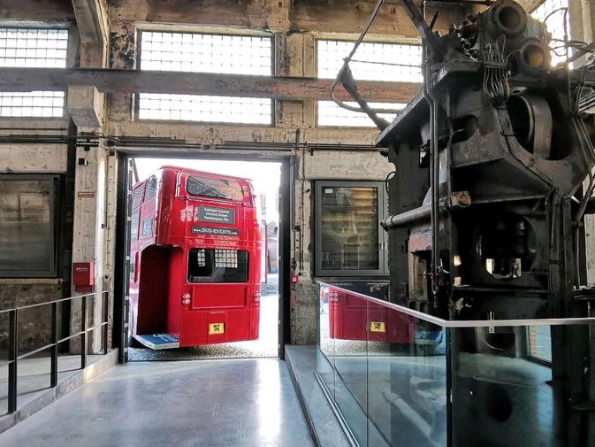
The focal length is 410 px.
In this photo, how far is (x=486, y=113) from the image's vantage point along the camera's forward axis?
89.7 inches

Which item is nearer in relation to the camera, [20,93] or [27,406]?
[27,406]

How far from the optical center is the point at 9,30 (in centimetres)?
615

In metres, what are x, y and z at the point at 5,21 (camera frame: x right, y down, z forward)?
(-4.17, -2.88, 6.05)

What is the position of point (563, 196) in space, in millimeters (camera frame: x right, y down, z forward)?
(1393, -141, 2081)

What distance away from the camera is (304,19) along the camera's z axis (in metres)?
6.39

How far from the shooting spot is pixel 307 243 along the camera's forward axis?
6.14m

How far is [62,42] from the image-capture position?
20.1ft

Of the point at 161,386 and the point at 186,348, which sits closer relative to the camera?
the point at 161,386

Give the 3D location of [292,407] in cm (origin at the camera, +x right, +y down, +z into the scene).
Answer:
(-5, 179, 387)

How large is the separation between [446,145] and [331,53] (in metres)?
4.62

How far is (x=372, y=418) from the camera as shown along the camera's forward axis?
2.56 m

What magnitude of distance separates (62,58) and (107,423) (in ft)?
17.0

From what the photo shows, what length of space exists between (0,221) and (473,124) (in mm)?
6147

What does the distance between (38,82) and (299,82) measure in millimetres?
3202

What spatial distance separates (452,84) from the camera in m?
2.48

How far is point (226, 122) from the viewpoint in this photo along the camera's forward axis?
20.4 feet

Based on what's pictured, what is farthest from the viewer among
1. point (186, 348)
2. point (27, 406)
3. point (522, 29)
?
point (186, 348)

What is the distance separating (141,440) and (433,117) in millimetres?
3207

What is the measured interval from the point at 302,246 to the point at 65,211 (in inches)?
132

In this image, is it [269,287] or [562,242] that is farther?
[269,287]

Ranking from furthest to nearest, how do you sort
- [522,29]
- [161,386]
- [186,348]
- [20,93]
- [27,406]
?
[186,348] > [20,93] > [161,386] > [27,406] > [522,29]

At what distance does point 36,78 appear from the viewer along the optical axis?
5.12 metres
